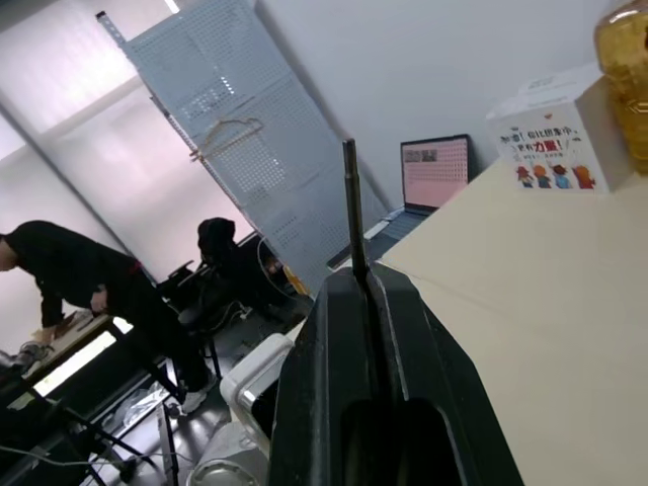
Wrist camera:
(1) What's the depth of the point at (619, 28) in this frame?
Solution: About 433 mm.
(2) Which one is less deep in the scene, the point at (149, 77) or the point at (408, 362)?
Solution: The point at (408, 362), it seems.
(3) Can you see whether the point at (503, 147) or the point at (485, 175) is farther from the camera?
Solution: The point at (485, 175), by depth.
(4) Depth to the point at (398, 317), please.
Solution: It's roughly 72 mm from the lens.
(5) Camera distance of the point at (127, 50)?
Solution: It's about 1282 mm away.
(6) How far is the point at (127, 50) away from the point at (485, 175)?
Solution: Estimated: 1202 mm.
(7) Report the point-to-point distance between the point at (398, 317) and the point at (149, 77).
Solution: Looks like 1485 mm.
